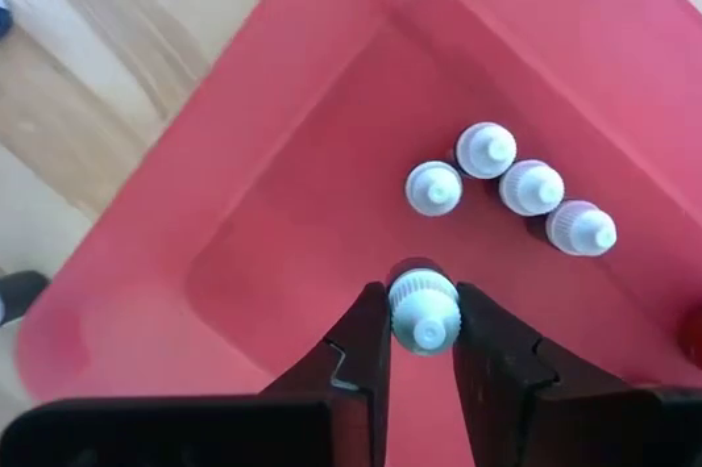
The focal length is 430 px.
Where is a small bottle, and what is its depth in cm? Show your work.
Position in the image: (578, 224)
Endpoints: (545, 228), (615, 228)
Apparent span = 615 - 545 = 70 px
Real span: about 2.2 cm
Depth = focal length * real span / apparent span = 430 * 2.2 / 70 = 13.5 cm
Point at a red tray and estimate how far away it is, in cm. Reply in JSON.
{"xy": [260, 219], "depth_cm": 17.6}
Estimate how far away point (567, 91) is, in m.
0.164
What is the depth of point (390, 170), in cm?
17.1
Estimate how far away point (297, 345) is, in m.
0.185
